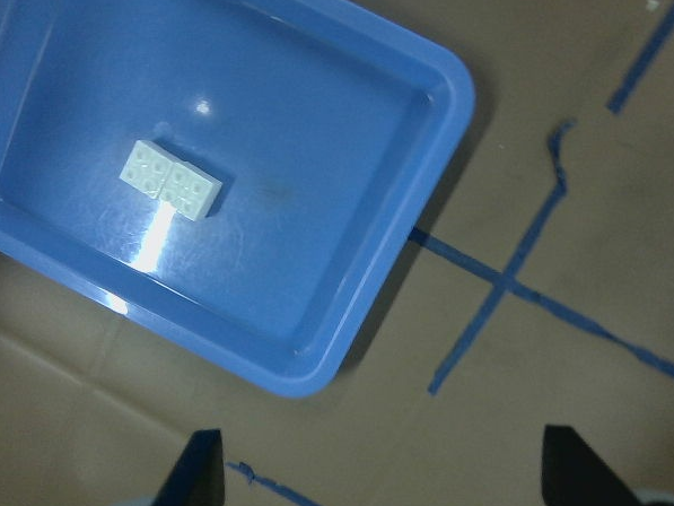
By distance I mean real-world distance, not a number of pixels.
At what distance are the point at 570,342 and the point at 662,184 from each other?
0.124 meters

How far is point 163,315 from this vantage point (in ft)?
1.286

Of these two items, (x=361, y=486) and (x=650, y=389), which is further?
(x=361, y=486)

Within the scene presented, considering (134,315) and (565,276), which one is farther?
(134,315)

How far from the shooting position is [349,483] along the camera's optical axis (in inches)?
16.64

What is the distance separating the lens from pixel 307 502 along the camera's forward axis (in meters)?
0.432

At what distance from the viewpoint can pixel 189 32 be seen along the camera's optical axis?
14.96 inches

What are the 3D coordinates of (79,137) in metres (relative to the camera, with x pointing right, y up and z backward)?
(-0.200, 0.090, -0.408)

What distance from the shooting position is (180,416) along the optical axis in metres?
0.437

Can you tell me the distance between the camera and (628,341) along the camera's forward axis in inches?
14.52

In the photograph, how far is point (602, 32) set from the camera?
33.8cm

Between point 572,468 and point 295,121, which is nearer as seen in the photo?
point 572,468

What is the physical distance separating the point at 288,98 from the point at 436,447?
0.285m

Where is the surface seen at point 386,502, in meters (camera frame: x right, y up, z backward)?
(0.040, -0.199, -0.420)

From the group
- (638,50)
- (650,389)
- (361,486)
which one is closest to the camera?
(638,50)

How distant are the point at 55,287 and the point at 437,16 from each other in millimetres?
363

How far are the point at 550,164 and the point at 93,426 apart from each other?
423 millimetres

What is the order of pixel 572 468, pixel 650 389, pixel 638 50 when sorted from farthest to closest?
1. pixel 650 389
2. pixel 638 50
3. pixel 572 468

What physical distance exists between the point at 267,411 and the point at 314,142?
21.6 centimetres

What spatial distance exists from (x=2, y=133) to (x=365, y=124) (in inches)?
11.20

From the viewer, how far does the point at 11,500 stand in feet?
1.575

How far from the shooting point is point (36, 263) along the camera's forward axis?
0.398 meters

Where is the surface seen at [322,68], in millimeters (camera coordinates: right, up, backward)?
(-10, 130, -369)
